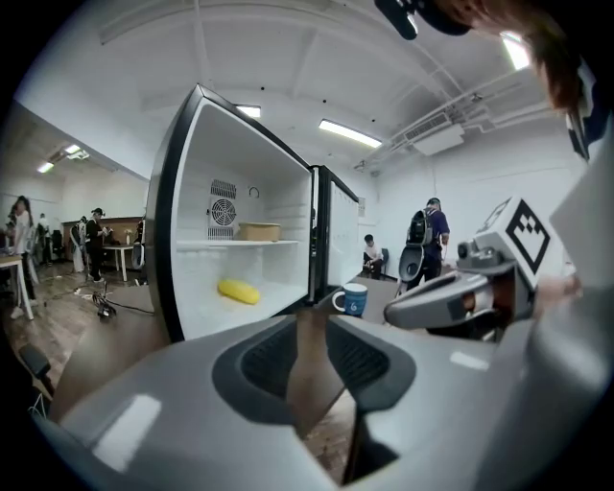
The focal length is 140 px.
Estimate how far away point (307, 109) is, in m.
2.131
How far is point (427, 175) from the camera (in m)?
2.554
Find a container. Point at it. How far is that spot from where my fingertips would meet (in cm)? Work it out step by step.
Where the fingertips would meet: pixel (319, 310), depth ≈ 11.0 cm
Container: pixel (257, 231), depth ≈ 36.3 cm
Forward = object depth - fingertip depth = 36.3 - 11.0 = 25.3 cm
Right of the fingertips ≈ -14.3 cm
Down from the fingertips ≈ -8.6 cm
Distance = sqrt(forward^2 + right^2 + down^2) = sqrt(25.3^2 + (-14.3)^2 + (-8.6)^2) = 30.3 cm
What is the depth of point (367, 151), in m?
3.210
